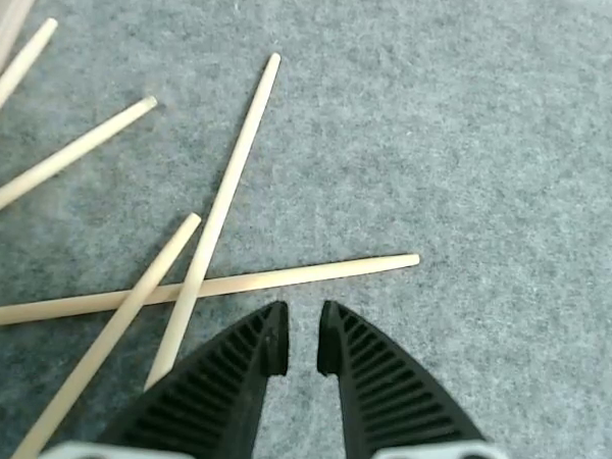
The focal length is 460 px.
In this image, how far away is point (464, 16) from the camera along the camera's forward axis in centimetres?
25.0

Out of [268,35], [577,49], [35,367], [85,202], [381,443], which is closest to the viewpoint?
[381,443]

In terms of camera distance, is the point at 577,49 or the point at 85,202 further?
the point at 577,49

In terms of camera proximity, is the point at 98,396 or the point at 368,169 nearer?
the point at 98,396

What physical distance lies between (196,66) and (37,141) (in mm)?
69

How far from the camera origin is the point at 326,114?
7.98 inches

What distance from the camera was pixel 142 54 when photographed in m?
0.20

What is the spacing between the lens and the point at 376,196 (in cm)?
19.1

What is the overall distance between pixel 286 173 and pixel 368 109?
5.4 centimetres

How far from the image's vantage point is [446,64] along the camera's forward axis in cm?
23.2

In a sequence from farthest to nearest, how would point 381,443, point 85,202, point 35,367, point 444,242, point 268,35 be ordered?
1. point 268,35
2. point 444,242
3. point 85,202
4. point 35,367
5. point 381,443

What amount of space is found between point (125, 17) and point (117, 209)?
91 millimetres

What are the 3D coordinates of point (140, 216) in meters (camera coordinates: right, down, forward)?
(-0.059, -0.005, 0.167)

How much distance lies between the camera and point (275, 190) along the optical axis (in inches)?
7.18

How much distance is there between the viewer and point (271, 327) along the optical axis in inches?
4.49

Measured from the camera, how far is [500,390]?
0.553 ft

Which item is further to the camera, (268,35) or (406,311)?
(268,35)

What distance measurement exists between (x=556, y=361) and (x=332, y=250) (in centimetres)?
9.7

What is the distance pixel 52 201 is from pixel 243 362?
0.341 ft

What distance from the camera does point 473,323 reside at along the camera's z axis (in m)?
0.18

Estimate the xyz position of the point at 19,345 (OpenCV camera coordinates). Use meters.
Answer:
(-0.088, 0.035, 0.143)

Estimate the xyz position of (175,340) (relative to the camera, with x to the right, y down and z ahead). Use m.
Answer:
(-0.042, 0.036, 0.152)

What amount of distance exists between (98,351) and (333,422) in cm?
7.9
